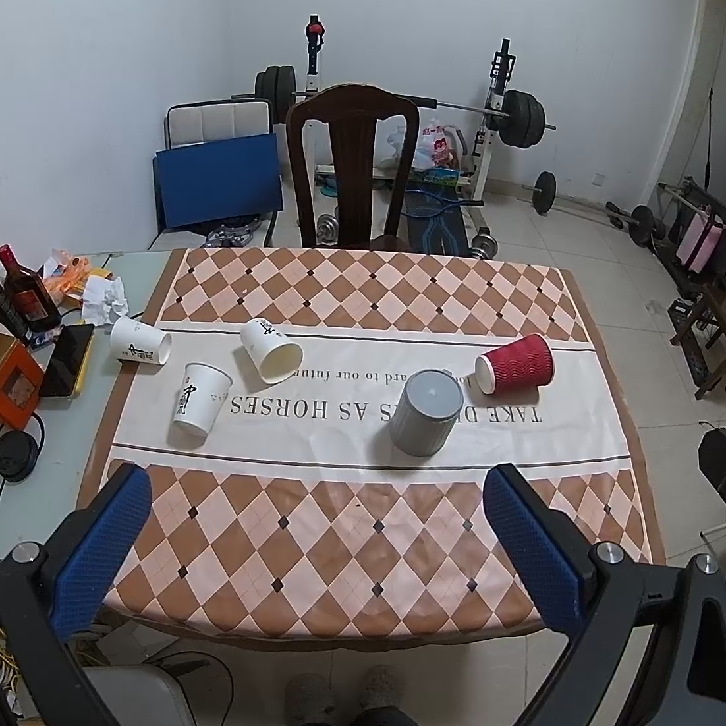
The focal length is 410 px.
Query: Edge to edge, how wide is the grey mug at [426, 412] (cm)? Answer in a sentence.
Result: For the grey mug at [426, 412], the width is 7.6 centimeters.
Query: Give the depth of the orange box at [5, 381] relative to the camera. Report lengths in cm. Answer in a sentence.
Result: In camera coordinates, the orange box at [5, 381] has a depth of 49.8 centimeters.
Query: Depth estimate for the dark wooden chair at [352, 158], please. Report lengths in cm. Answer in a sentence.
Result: Measured from the camera, the dark wooden chair at [352, 158] is 116.2 centimeters away.
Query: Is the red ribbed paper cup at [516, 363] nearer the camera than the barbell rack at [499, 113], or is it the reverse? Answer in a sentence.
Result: From the camera's viewpoint, the closer of the red ribbed paper cup at [516, 363] and the barbell rack at [499, 113] is the red ribbed paper cup.
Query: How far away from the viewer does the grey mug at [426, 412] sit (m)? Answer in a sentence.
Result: The camera is separated from the grey mug at [426, 412] by 0.470 meters.
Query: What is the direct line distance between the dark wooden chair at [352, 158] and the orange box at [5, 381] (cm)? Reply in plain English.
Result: Straight-line distance, the dark wooden chair at [352, 158] to the orange box at [5, 381]: 110.4 centimeters.
